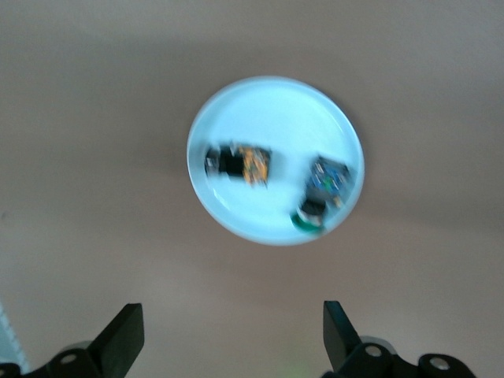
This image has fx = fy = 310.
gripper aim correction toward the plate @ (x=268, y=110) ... 0.9 in right, 5.2 in up
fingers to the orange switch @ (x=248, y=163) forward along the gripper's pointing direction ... 6.0 in
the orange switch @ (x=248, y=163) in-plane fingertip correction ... 0.2 in right, 3.1 in up
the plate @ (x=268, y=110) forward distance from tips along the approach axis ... 6.1 in
